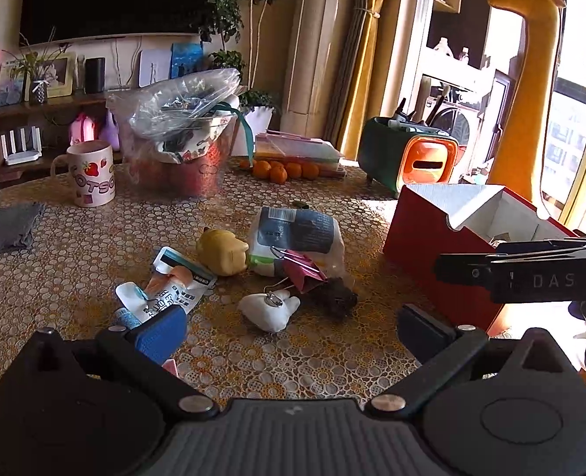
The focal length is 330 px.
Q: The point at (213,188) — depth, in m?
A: 0.587 meters
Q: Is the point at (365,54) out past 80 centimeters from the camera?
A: yes
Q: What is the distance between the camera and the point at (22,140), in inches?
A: 54.1 inches
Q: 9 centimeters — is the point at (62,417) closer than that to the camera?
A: yes
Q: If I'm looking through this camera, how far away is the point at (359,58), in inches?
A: 62.6 inches
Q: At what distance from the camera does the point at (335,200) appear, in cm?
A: 62.3 centimeters
